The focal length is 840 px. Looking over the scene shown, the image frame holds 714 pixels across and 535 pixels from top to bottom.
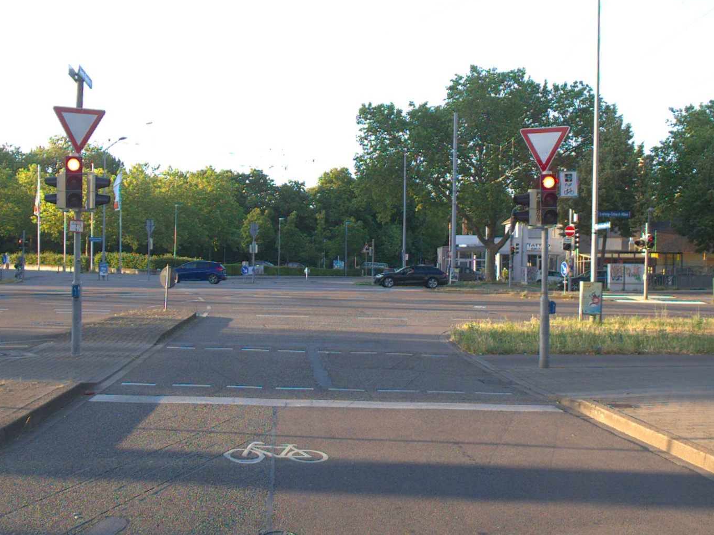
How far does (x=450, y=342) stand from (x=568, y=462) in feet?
38.3

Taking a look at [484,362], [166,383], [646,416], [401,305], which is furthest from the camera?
[401,305]

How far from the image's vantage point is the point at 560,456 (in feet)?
24.5

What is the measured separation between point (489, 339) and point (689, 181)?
52.5 m

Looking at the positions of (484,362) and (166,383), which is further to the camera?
(484,362)

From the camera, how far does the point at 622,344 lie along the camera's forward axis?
17070 mm

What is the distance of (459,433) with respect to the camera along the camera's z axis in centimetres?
833

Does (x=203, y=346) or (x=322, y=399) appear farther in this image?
(x=203, y=346)

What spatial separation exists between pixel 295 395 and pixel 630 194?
53.9m

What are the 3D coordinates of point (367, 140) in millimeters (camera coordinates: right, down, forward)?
(855, -9945, 69262)

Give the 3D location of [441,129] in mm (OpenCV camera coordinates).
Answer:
(6652, -10413, 66812)

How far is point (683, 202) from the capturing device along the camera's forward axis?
205 ft

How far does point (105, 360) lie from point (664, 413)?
848cm

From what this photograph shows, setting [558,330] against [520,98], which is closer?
[558,330]

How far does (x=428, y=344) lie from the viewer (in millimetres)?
18117

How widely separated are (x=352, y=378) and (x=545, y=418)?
3.74 meters

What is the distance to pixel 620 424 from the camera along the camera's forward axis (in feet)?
29.8

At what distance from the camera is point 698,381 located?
39.8 ft

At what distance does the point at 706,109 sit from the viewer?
70839mm

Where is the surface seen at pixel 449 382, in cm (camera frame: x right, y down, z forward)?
(136, 161, 1239)

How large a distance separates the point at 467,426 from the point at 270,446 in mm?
2227

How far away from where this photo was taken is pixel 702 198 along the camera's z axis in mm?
62037

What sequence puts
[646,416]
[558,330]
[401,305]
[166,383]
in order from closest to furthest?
[646,416] < [166,383] < [558,330] < [401,305]
